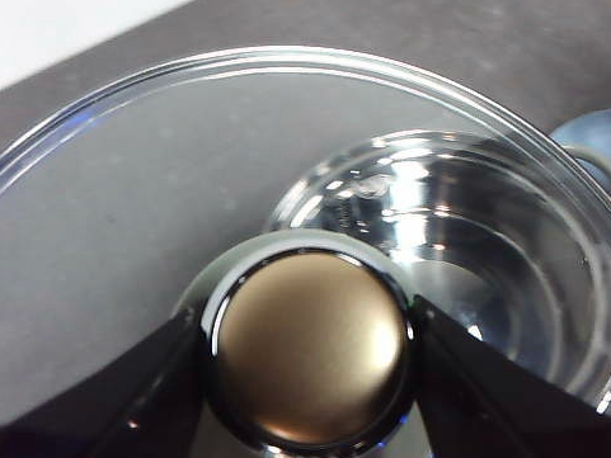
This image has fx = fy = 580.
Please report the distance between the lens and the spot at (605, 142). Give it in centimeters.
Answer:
55.3 cm.
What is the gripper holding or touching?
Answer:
The round knob of a clear lid
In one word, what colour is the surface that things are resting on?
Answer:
Grey
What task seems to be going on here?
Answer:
The robot seems to be moving a clear lid near a shiny metal container.
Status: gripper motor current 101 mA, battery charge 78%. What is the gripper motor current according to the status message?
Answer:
The gripper motor current is 101 mA.
